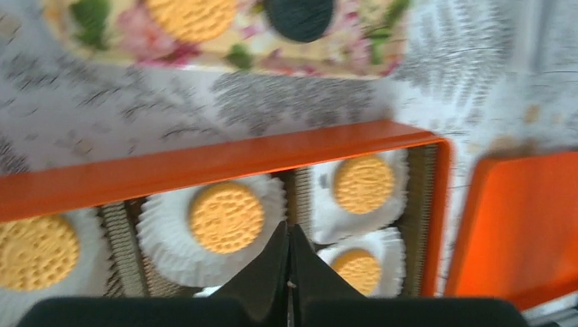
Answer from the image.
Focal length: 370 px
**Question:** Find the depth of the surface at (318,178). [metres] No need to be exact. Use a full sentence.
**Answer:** Relative to the camera, the surface at (318,178) sits at a depth of 0.27 m.

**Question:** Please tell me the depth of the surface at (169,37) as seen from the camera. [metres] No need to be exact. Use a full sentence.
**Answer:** The depth at the surface at (169,37) is 0.21 m.

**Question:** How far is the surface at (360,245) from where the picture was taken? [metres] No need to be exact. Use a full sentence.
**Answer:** The z-distance from the camera to the surface at (360,245) is 0.30 m.

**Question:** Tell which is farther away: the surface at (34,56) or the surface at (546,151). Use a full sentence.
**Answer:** Of the surface at (34,56) and the surface at (546,151), the one sitting further away is the surface at (546,151).

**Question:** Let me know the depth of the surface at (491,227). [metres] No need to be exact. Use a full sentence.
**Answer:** Along the camera's viewing axis, the surface at (491,227) is 0.39 m out.

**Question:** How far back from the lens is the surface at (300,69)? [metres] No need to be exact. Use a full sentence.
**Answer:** The surface at (300,69) appears at a camera distance of 0.23 m.

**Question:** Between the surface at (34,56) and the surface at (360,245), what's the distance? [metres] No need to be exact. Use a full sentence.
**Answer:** The surface at (34,56) and the surface at (360,245) are 0.25 m apart.

